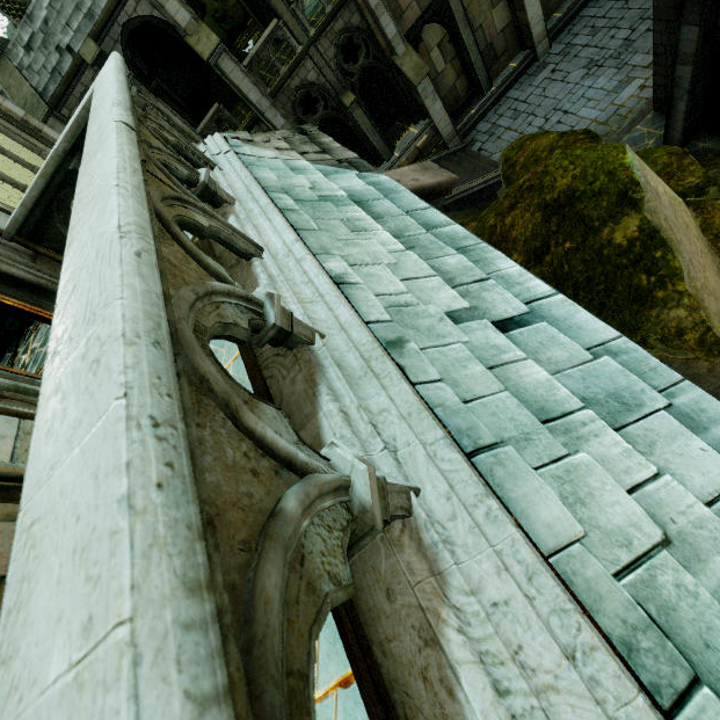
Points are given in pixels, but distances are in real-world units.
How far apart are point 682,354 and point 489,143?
1885 centimetres

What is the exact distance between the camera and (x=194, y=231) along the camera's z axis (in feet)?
6.77

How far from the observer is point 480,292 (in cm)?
276

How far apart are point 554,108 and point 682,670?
22464 mm

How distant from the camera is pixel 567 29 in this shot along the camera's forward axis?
18.7 metres

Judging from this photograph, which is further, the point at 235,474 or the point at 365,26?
the point at 365,26

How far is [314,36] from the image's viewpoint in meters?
15.1

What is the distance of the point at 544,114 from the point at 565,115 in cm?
108

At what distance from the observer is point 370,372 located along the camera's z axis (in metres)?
1.84

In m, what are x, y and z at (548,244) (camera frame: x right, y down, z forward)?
(2.37, -1.46, 4.65)

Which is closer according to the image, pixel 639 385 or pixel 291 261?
pixel 639 385

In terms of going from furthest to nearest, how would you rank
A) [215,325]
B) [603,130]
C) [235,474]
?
[603,130] > [215,325] > [235,474]

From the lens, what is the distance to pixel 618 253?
4295mm

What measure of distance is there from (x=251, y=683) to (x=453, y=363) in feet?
5.69

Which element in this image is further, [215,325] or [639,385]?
[639,385]

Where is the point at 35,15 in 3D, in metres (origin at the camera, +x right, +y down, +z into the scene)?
(-11.80, -12.51, 13.28)

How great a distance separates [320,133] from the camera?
5.86 meters

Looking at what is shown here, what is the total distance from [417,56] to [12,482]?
20.9m

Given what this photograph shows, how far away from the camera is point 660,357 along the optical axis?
439 cm

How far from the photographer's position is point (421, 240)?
3.32 meters

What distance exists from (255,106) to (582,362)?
1804 centimetres

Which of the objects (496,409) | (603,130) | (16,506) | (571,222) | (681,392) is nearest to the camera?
(496,409)

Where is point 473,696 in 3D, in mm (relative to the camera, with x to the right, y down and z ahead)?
(296, 878, 981)
